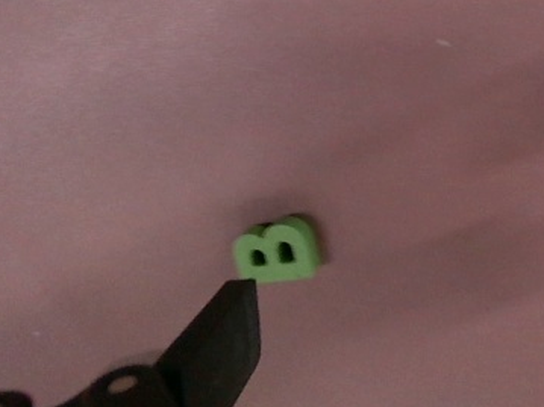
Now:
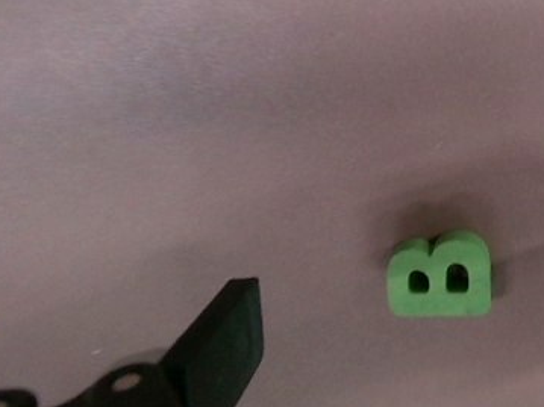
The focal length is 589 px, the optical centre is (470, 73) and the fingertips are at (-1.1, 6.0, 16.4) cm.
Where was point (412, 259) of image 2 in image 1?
[250, 241]
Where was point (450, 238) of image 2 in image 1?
[277, 223]
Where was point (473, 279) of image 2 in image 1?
[297, 252]
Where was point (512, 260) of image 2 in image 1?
[331, 236]
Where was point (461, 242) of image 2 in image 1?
[285, 225]
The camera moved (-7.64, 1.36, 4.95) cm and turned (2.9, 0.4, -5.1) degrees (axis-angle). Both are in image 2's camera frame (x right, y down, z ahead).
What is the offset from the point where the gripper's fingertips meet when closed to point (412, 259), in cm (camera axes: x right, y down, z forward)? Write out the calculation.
In image 1: (250, 241)
Lens distortion: small
Without the rotation = (250, 241) rotated by (-2.9, -0.4, 5.1) degrees = (226, 253)
Parallax in x = 226 - 412 = -186 px
Pixels from centre = 226 - 470 = -244 px
Depth = (focal length * move right - pixels from centre * move ahead) / parallax = (589 * (-7.64) - (-244) * 4.95) / (-186) = (-4499.96 - (-1207.8)) / (-186) = -3292.16 / (-186) = 17.7 cm
Right of the camera = (x - centre x) * depth / focal length = (412 - 470) * 17.7 / 589 = -1.7 cm
Down from the camera = (y - centre y) * depth / focal length = (259 - 73) * 17.7 / 589 = 5.6 cm
From the fingertips = (right, down, depth) - fingertips = (-1.7, 5.6, 17.7) - (-1.1, 6.0, 16.4) = (-0.6, -0.4, 1.3) cm
Is that point where the fingertips would close? maybe
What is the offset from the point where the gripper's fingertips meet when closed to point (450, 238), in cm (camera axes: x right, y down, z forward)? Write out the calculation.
In image 1: (277, 223)
Lens distortion: small
Without the rotation = (277, 223) rotated by (-2.9, -0.4, 5.1) degrees = (256, 237)
Parallax in x = 256 - 450 = -194 px
Pixels from centre = 256 - 470 = -214 px
Depth = (focal length * move right - pixels from centre * move ahead) / parallax = (589 * (-7.64) - (-214) * 4.95) / (-194) = (-4499.96 - (-1059.3)) / (-194) = -3440.66 / (-194) = 17.7 cm
Right of the camera = (x - centre x) * depth / focal length = (450 - 470) * 17.7 / 589 = -0.6 cm
Down from the camera = (y - centre y) * depth / focal length = (238 - 73) * 17.7 / 589 = 5.0 cm
From the fingertips = (right, down, depth) - fingertips = (-0.6, 5.0, 17.7) - (-1.1, 6.0, 16.4) = (0.5, -1.0, 1.3) cm
Is that point where the fingertips would close? maybe
